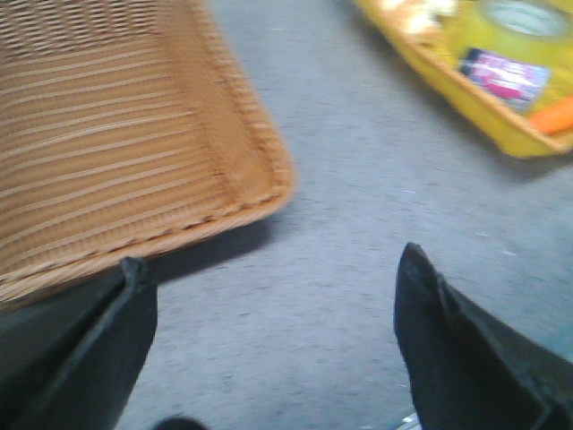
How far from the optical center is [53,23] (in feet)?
1.460

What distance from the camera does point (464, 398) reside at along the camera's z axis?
8.2 centimetres

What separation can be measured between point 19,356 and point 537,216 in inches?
15.68

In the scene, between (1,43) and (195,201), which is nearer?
(195,201)

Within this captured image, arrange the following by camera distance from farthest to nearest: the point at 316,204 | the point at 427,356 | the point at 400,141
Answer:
the point at 400,141, the point at 316,204, the point at 427,356

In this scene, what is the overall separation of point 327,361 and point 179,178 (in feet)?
0.595

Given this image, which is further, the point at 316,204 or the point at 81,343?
the point at 316,204

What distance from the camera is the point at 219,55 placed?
0.379 meters

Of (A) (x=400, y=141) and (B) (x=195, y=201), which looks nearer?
(B) (x=195, y=201)

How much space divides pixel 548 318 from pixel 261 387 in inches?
8.20

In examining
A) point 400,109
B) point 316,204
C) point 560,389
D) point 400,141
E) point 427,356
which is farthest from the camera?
point 400,109

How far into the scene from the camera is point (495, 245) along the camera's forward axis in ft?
1.159

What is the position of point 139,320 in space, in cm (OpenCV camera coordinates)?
(-3.3, 2.8, 9.9)

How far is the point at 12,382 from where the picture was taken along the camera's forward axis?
62 millimetres

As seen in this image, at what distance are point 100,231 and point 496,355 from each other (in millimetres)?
302

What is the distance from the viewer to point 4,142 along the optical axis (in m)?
0.374

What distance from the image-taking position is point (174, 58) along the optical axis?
0.450 meters

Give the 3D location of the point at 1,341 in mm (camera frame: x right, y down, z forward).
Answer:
(-45, 23, 70)

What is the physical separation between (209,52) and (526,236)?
310mm

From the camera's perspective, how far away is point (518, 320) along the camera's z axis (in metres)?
0.312

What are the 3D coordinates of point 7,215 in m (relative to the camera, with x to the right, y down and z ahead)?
(-0.207, 0.015, 0.327)

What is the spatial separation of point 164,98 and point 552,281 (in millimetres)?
365

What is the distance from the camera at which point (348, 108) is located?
1.480 ft
